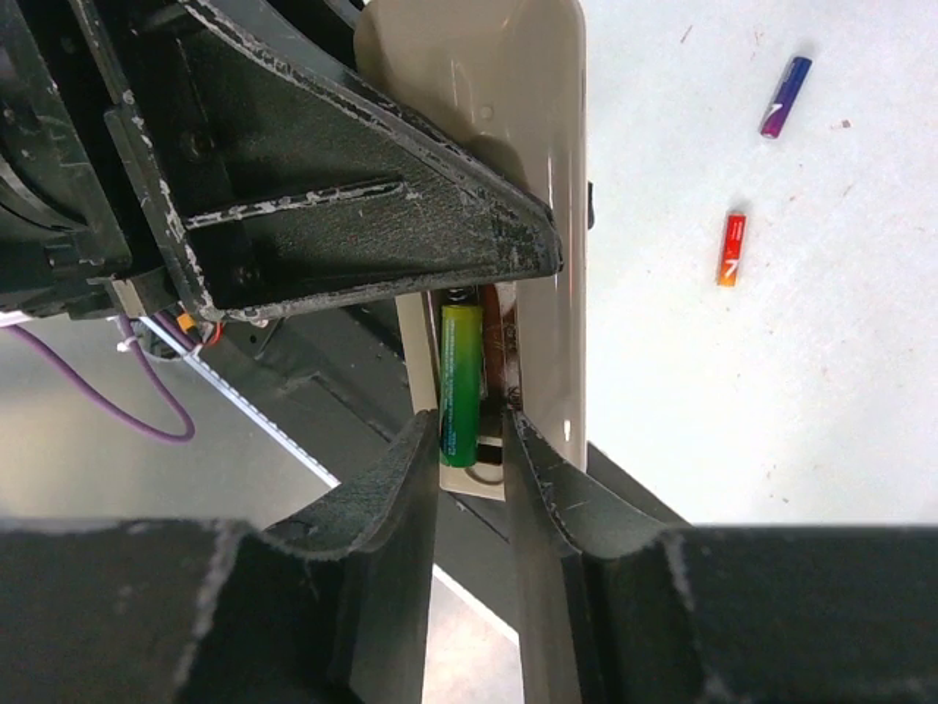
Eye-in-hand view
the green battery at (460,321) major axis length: 1.7 inches
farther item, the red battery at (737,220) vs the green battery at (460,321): the red battery
